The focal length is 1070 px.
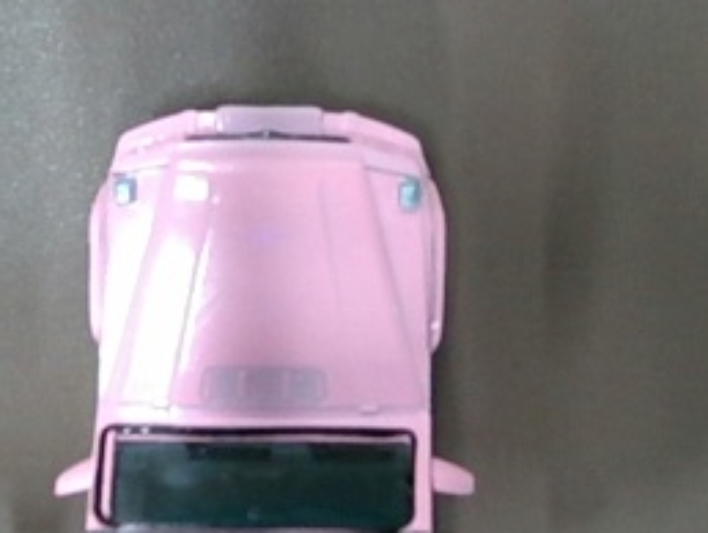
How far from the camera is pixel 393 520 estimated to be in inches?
5.34

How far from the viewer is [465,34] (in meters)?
0.164

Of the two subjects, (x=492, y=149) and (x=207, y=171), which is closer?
(x=207, y=171)

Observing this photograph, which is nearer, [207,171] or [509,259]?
[207,171]

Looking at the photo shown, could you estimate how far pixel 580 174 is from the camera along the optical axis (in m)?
0.168

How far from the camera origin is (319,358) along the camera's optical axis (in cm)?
14.6

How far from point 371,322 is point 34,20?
69 millimetres

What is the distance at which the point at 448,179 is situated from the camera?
0.168m

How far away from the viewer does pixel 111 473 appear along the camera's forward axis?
0.454ft

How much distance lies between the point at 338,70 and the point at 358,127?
0.012 meters

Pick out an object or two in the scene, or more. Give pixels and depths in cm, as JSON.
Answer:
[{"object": "toy", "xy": [264, 446], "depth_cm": 14.0}]

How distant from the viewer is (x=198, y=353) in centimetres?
14.5

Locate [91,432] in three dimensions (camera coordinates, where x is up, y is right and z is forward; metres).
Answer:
(-0.027, -0.042, 0.171)

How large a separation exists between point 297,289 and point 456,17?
0.050 metres

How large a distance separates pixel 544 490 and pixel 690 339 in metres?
0.034

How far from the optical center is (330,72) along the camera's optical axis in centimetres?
16.4

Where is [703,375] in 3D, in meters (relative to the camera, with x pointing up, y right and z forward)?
(-0.017, 0.056, 0.175)
